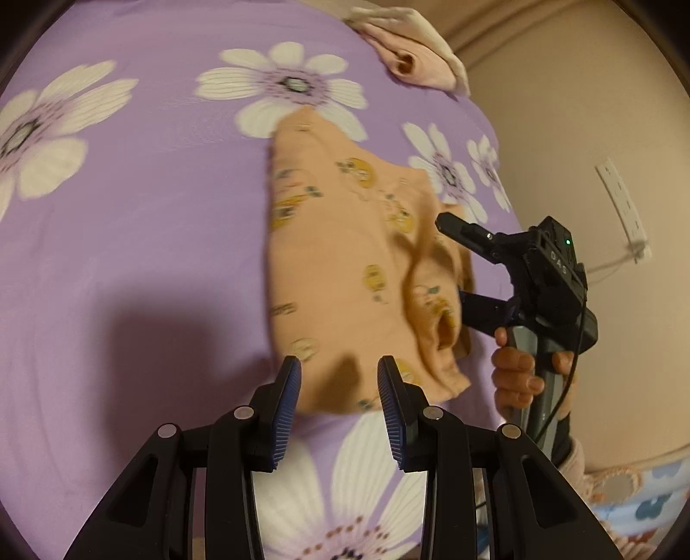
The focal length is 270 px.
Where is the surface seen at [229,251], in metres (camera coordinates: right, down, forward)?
(-0.073, -0.028, 0.157)

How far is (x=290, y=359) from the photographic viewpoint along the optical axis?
10.9 centimetres

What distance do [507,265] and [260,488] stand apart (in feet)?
0.719

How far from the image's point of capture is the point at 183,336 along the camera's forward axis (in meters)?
0.127

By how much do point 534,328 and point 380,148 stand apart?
27.9cm

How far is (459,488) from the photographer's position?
0.152 ft

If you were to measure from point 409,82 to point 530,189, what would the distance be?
84.0 cm

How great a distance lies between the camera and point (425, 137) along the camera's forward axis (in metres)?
0.393

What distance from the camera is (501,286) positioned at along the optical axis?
40.0cm

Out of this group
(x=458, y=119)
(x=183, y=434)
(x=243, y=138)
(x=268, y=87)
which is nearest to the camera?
(x=183, y=434)

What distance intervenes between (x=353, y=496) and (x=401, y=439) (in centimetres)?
12.8

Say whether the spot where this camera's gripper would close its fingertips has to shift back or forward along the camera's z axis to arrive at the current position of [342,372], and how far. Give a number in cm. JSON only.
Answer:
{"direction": "forward", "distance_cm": 2.4}

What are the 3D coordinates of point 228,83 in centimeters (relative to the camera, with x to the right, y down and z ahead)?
(-12.6, -23.4, 20.2)

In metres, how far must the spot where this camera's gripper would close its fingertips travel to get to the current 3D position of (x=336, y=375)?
0.026

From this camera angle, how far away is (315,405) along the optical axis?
5.80 inches

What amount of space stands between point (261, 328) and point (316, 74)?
36.9 cm

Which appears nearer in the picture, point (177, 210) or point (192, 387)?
point (192, 387)

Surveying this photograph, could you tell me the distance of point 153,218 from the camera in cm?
13.1

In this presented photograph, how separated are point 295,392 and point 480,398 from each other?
0.265m

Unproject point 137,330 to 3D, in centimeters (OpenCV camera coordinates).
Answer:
(-11.1, 1.8, 11.1)

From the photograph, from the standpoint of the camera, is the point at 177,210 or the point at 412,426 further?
the point at 177,210

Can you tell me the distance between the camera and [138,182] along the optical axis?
5.01 inches

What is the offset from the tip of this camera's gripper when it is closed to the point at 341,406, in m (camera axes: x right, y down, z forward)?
(-0.001, 0.033, 0.022)

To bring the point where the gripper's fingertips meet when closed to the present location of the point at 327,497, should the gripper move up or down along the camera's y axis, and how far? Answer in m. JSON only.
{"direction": "down", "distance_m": 0.101}

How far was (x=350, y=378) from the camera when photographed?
156 millimetres

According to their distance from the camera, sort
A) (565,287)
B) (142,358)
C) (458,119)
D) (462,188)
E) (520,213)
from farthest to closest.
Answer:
(520,213) > (458,119) > (462,188) > (565,287) > (142,358)

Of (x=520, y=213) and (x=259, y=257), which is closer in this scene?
(x=259, y=257)
